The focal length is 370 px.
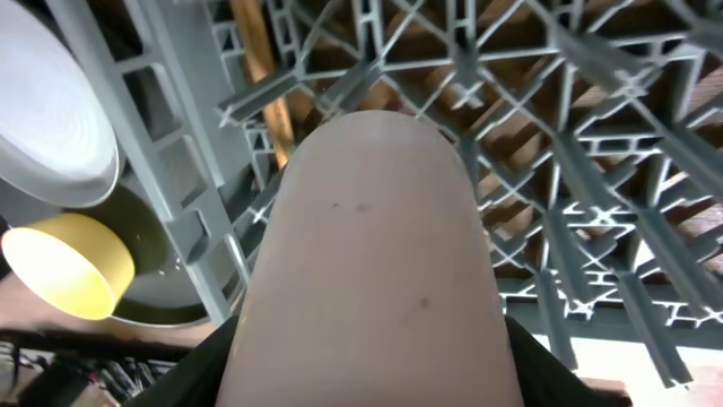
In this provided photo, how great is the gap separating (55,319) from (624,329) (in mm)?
689

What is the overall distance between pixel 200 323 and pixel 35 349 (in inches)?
13.40

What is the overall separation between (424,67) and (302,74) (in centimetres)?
7.4

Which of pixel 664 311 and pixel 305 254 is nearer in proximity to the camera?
pixel 305 254

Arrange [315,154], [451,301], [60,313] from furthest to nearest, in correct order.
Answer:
[60,313]
[315,154]
[451,301]

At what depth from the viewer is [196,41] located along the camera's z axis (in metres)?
0.21

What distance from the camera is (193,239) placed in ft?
0.73

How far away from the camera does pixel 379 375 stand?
2.17 inches

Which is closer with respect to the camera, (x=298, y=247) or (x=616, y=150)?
(x=298, y=247)

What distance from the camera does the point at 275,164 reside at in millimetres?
276

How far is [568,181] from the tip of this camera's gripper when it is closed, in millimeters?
144

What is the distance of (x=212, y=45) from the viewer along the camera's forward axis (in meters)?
0.22

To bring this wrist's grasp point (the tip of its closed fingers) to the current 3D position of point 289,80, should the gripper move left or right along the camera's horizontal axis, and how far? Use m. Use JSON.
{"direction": "left", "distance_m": 0.040}

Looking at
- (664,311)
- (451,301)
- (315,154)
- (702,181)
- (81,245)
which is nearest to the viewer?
(451,301)

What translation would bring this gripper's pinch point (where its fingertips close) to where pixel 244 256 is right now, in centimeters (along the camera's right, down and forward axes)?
(-8.2, 0.4, 17.0)

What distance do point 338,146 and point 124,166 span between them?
0.32 m

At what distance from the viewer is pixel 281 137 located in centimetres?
24.5

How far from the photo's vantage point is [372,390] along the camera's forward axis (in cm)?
5.4

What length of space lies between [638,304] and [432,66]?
199mm

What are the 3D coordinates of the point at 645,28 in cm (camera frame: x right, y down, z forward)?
(14.0, -8.5, 17.7)

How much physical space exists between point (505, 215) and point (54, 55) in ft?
1.18

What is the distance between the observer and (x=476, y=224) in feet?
0.28

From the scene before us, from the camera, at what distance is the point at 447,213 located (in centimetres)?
7.8

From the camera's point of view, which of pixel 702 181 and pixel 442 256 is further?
pixel 702 181

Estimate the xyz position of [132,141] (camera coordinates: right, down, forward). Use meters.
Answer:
(-0.111, -0.030, 0.178)

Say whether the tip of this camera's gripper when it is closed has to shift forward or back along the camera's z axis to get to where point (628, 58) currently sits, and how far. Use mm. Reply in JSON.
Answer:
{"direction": "forward", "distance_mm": 31}

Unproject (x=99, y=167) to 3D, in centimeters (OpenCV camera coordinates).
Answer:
(-23.7, -3.2, 33.3)
